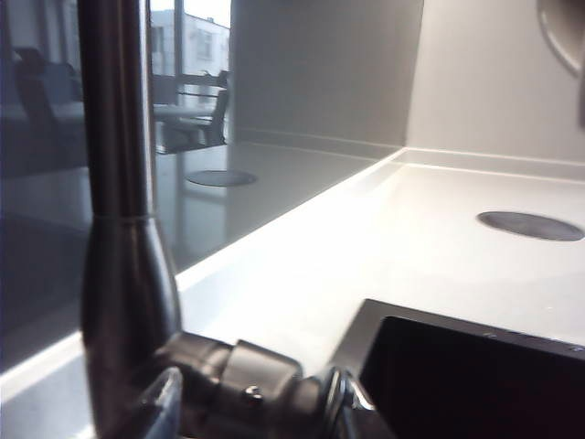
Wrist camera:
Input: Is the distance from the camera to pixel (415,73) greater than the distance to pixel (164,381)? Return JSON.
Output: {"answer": true}
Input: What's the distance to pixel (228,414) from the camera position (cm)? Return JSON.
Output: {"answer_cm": 14.9}
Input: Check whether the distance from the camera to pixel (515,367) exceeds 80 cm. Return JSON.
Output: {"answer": false}
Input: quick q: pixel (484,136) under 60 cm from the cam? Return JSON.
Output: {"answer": false}
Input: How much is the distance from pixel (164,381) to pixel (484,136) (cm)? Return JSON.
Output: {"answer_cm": 124.9}
